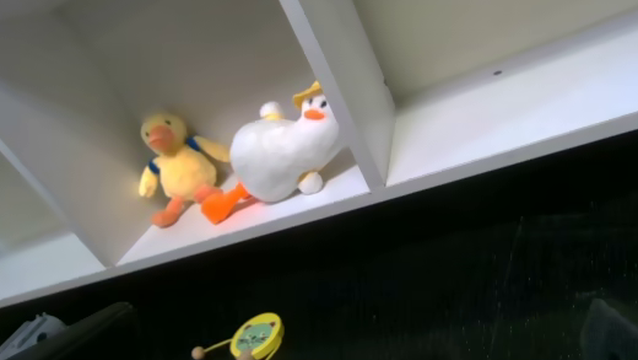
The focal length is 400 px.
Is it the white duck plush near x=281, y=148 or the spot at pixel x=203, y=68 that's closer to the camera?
the white duck plush near x=281, y=148
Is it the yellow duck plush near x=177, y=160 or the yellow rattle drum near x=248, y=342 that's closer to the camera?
the yellow rattle drum
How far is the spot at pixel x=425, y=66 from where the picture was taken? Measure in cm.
about 45.8 centimeters
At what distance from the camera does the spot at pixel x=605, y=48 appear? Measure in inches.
about 13.5 inches
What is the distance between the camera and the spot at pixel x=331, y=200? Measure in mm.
about 334 millimeters
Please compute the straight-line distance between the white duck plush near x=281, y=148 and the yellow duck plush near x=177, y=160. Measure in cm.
about 18.4 centimeters
